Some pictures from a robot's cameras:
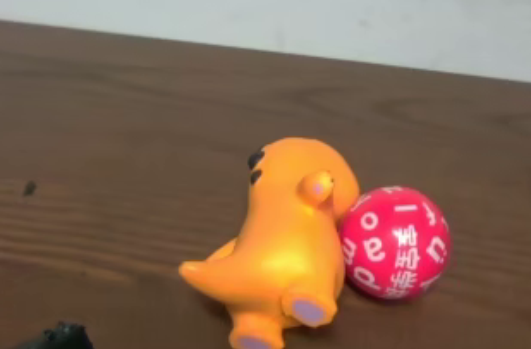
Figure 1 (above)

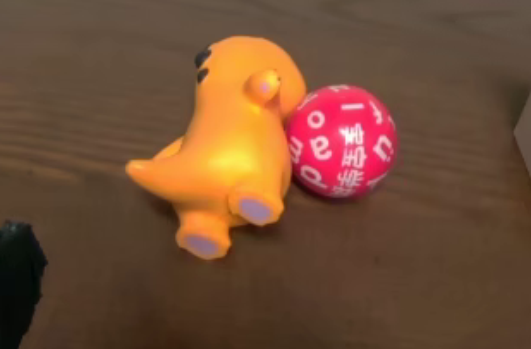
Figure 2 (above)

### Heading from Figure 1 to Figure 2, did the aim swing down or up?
Down.

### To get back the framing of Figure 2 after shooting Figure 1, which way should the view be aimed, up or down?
Down.

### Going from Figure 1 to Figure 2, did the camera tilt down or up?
Down.

